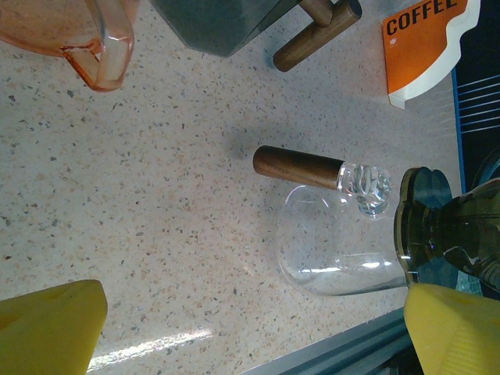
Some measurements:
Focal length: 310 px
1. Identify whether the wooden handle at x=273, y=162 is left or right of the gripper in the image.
right
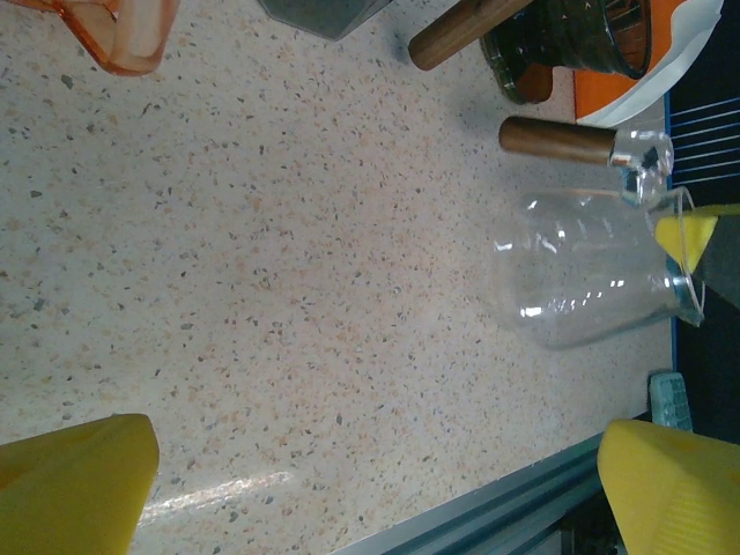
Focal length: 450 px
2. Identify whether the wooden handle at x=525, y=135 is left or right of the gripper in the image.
right
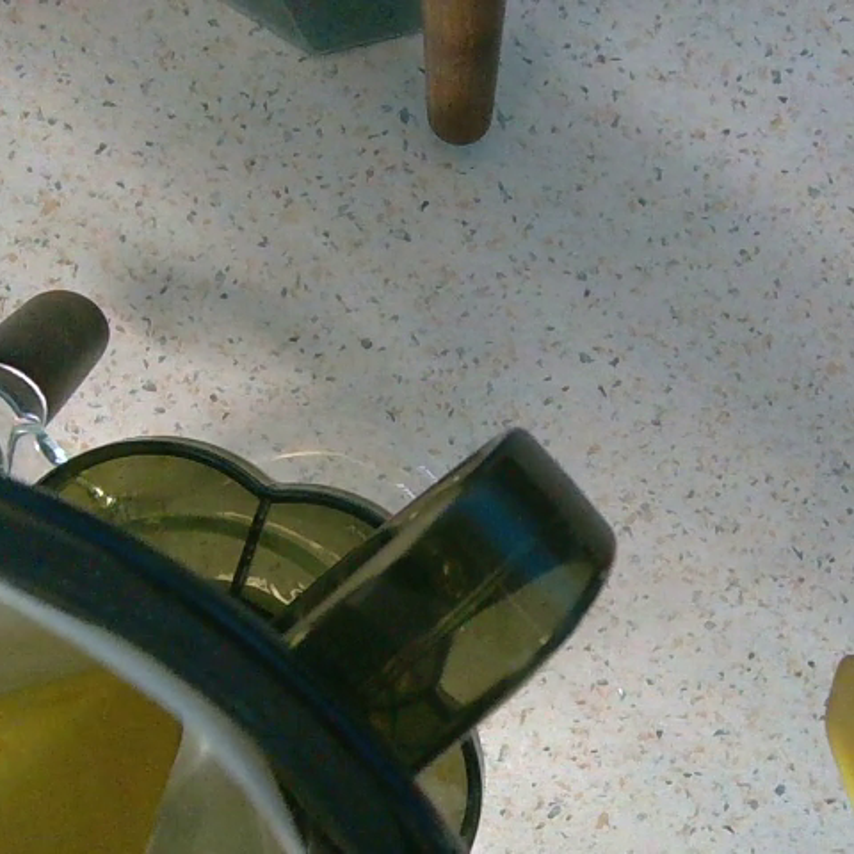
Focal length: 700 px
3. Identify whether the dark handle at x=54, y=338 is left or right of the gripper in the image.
left
